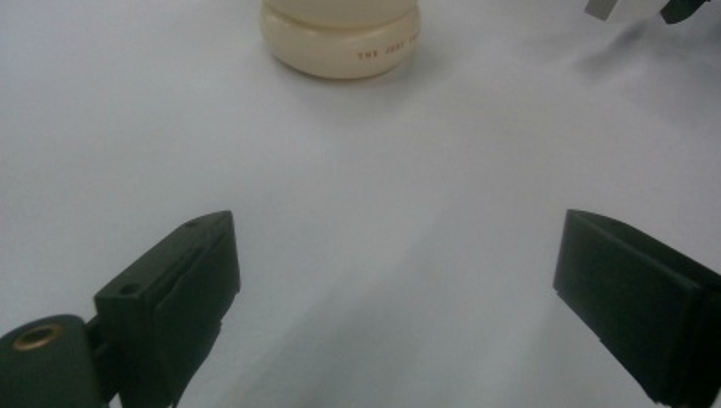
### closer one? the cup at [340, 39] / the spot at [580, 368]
the spot at [580, 368]

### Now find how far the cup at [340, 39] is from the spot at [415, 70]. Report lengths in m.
0.060 meters

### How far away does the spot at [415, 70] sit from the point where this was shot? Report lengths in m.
0.240 meters

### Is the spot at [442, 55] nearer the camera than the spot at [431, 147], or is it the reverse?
the spot at [431, 147]

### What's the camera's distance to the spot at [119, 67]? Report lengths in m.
0.227 meters

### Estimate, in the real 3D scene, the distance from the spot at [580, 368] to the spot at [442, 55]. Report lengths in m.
0.203 meters

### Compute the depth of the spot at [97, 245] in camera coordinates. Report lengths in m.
0.151 meters

